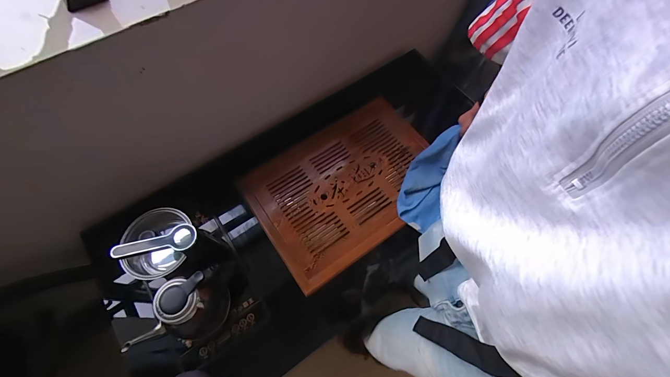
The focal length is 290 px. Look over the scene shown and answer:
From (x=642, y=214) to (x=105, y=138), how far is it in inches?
34.37

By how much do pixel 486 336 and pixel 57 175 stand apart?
0.907 metres

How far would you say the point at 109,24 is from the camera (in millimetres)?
597

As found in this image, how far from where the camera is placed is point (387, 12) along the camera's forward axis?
0.966 metres

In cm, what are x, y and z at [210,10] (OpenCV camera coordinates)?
(-25.4, -36.0, 59.2)

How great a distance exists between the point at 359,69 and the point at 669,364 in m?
1.092

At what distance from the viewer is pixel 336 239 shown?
0.763 m

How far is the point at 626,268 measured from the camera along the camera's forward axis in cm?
13.9

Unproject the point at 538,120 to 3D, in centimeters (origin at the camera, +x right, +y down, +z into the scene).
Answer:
(13.9, -4.6, 19.9)

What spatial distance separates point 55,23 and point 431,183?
1.011 metres

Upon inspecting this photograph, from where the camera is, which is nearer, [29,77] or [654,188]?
[654,188]

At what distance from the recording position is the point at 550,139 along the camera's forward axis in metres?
0.186

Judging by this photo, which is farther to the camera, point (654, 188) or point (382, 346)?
point (382, 346)

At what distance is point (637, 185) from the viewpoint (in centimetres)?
14.3

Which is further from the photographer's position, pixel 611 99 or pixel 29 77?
pixel 29 77

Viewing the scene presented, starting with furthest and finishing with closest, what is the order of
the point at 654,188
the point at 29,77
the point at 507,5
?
the point at 29,77, the point at 507,5, the point at 654,188

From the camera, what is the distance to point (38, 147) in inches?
24.09

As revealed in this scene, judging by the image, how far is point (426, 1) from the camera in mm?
1022

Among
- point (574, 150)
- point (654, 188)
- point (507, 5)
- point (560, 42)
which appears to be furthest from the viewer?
point (507, 5)

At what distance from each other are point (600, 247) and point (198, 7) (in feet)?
2.293

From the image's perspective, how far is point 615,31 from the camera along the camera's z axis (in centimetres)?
15.8

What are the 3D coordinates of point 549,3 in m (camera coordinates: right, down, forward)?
(0.156, -0.134, 0.212)

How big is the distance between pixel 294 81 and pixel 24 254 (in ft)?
2.797
